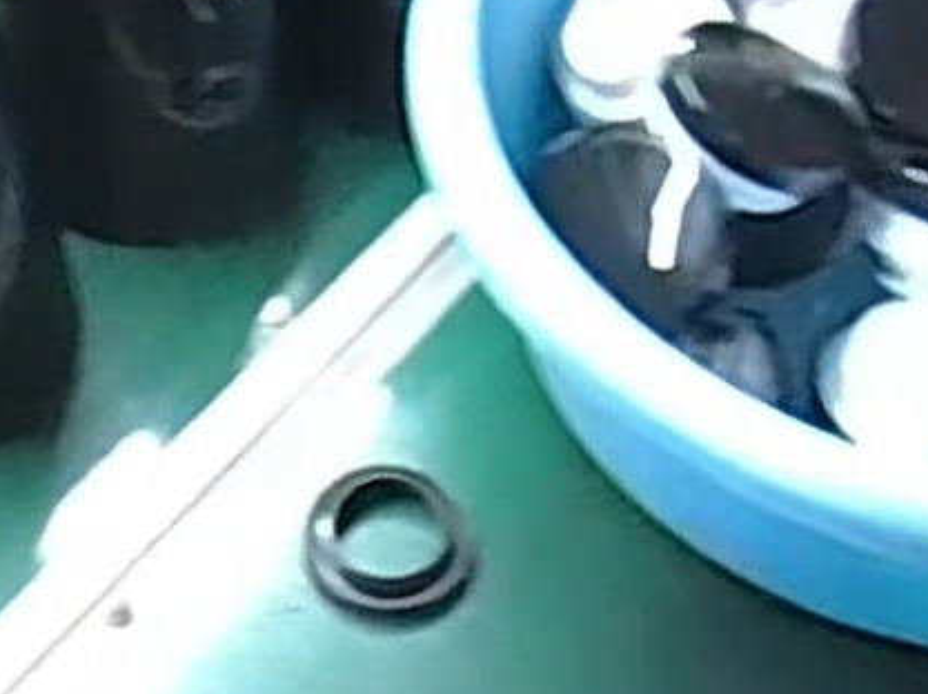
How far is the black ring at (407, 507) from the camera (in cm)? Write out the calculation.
Endpoints: (303, 547), (477, 548)
True size ≈ 6.1 cm
Size in pixels = sqrt((477 - 303)^2 + (548 - 547)^2) = 174 px
Focal length ≈ 1780 px
Depth = focal length * true size / size in pixels = 1780 * 6.1 / 174 = 62.4 cm
